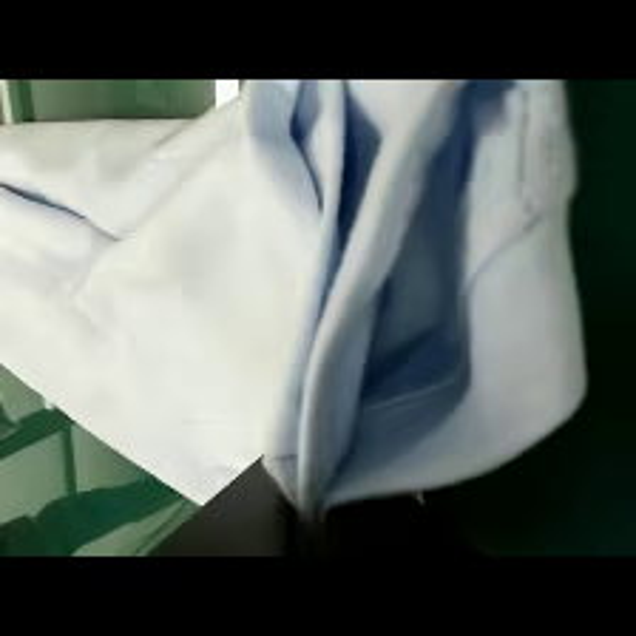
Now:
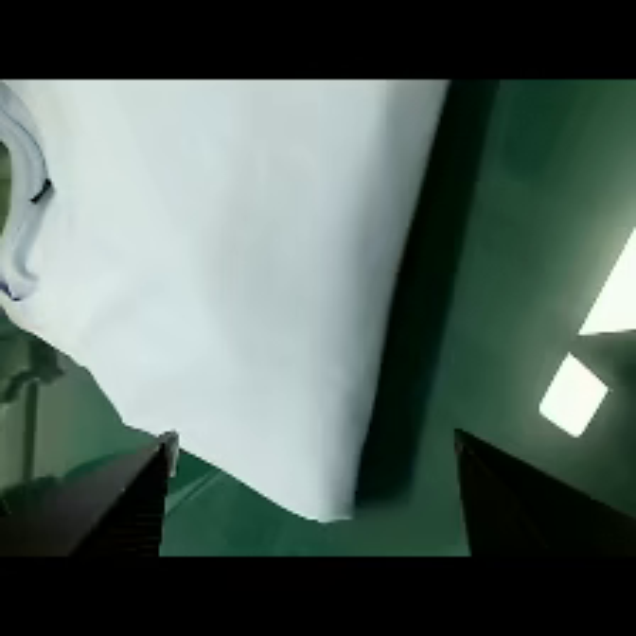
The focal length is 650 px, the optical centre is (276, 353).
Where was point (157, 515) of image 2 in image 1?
on the gripper
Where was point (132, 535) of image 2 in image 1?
on the gripper
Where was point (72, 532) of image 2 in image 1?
on the gripper
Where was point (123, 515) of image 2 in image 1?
on the gripper
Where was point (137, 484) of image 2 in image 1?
on the gripper
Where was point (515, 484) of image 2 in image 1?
on the gripper
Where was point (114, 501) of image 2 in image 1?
on the gripper
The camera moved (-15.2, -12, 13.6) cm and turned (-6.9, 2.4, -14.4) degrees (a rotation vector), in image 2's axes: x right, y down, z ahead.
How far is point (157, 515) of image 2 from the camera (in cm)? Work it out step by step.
Same point in image 1: it moves with the camera, so can't triangulate
Depth by eye ≈ 15.5 cm
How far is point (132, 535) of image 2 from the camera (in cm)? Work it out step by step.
Same point in image 1: it moves with the camera, so can't triangulate
Depth by eye ≈ 14.0 cm
